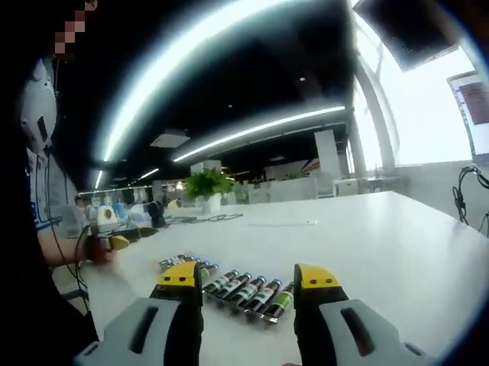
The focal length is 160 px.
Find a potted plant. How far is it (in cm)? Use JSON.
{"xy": [206, 186], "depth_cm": 104.5}
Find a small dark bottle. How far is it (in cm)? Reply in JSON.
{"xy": [257, 305], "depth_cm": 14.1}
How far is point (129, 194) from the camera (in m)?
4.883
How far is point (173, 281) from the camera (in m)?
0.072
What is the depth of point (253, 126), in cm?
424.9
